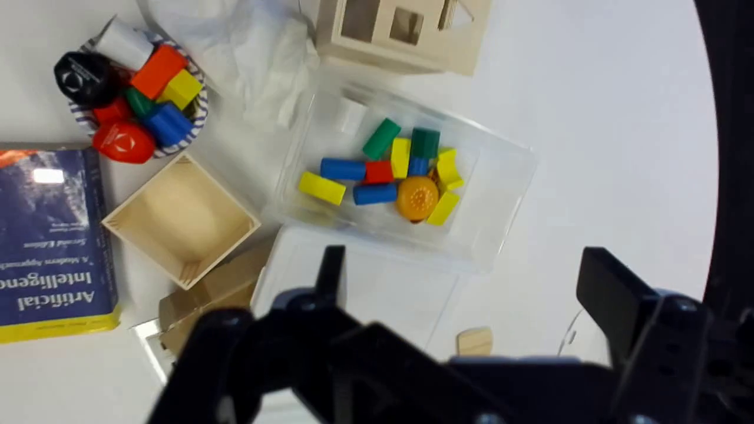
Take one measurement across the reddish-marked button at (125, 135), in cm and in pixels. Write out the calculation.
Real size ≈ 4.7 cm
Edge pixels: (119, 161), (129, 121)
Size in the image = sqrt((129 - 119)^2 + (161 - 121)^2) = 41 px
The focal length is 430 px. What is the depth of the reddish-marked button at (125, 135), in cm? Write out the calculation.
Depth = focal length * real size / size in the image = 430 * 4.7 / 41 = 49.3 cm
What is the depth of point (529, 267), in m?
0.803
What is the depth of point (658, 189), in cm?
83.8
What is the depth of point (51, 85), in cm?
51.9
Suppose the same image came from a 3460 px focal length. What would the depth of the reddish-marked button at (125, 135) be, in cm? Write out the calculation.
Depth = focal length * real size / size in the image = 3460 * 4.7 / 41 = 396.6 cm
